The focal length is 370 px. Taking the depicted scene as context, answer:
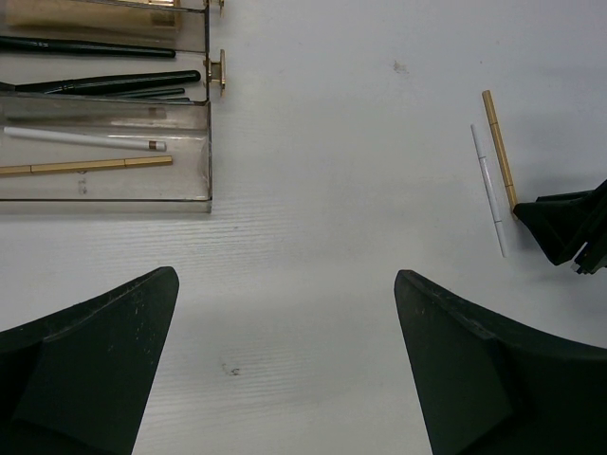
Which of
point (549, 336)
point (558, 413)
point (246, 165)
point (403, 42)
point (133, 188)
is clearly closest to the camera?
point (558, 413)

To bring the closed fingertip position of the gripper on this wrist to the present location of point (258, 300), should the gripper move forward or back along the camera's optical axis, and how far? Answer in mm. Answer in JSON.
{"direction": "forward", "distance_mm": 192}

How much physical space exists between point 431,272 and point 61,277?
1.131ft

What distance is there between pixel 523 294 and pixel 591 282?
0.097 meters

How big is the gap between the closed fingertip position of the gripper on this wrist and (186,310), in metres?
0.208

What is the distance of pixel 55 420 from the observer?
76 millimetres

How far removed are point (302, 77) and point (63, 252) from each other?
276 millimetres

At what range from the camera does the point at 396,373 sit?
0.363m

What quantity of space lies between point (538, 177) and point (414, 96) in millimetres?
175

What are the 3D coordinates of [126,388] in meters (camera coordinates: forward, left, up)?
(0.107, 0.050, -0.045)

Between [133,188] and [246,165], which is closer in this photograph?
[133,188]

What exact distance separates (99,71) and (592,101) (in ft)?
1.842

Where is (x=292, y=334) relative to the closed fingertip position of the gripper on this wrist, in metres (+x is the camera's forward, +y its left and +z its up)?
(0.196, 0.001, -0.077)

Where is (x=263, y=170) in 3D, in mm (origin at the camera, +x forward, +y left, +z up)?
(357, 35, 61)

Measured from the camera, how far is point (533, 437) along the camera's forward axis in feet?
0.217

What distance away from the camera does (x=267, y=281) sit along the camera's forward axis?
1.134ft

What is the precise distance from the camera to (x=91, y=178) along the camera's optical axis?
0.321 metres

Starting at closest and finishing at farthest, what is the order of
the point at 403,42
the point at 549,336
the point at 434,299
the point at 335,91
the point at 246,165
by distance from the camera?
the point at 549,336 < the point at 434,299 < the point at 246,165 < the point at 335,91 < the point at 403,42

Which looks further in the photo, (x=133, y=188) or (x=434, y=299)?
(x=133, y=188)

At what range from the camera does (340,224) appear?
0.368 metres

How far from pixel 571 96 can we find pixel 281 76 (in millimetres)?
363

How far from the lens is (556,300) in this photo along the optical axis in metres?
0.413

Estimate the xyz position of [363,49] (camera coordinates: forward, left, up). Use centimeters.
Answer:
(39.6, -6.9, 19.8)

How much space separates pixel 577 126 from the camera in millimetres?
448

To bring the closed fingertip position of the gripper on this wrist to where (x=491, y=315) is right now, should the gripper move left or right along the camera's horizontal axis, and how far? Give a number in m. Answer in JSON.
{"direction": "right", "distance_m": 0.055}

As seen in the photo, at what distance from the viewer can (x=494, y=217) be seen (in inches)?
16.03

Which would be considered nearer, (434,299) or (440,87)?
(434,299)
